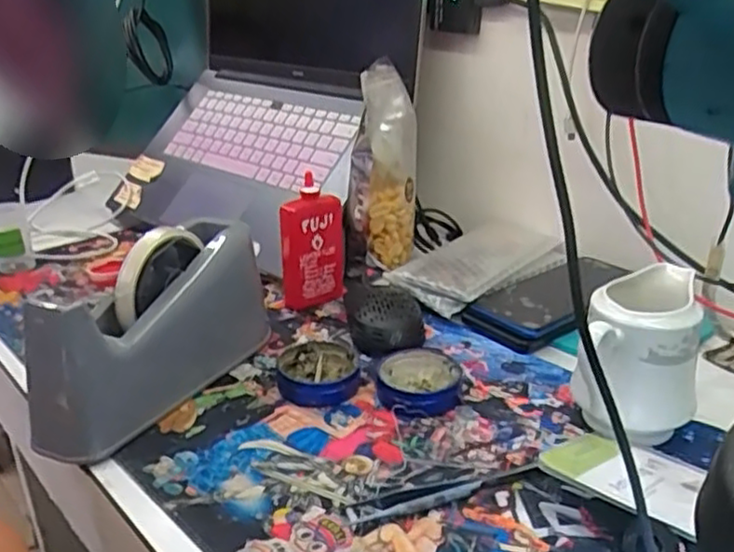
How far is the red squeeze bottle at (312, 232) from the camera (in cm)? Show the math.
Opposite edges: (308, 170), (313, 306)
Real span ~ 12.5 cm
Span in pixels = sqrt((313 - 308)**2 + (306 - 170)**2) = 136 px
Focal length ~ 680 px
Distance = focal length * real span / span in pixels = 680 * 12.5 / 136 = 62.5 cm
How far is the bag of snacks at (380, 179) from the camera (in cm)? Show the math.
Opposite edges: (385, 57), (378, 268)
Real span ~ 20.9 cm
Span in pixels = sqrt((385 - 378)**2 + (268 - 57)**2) = 211 px
Distance = focal length * real span / span in pixels = 680 * 20.9 / 211 = 67.4 cm
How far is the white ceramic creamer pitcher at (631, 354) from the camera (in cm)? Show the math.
Opposite edges: (652, 263), (652, 445)
Real span ~ 11.9 cm
Span in pixels = 445 - 263 = 182 px
Distance = focal length * real span / span in pixels = 680 * 11.9 / 182 = 44.5 cm
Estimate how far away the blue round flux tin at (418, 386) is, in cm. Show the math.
Opposite edges: (374, 382), (462, 382)
Real span ~ 6.4 cm
Span in pixels = 462 - 374 = 88 px
Distance = focal length * real span / span in pixels = 680 * 6.4 / 88 = 49.5 cm
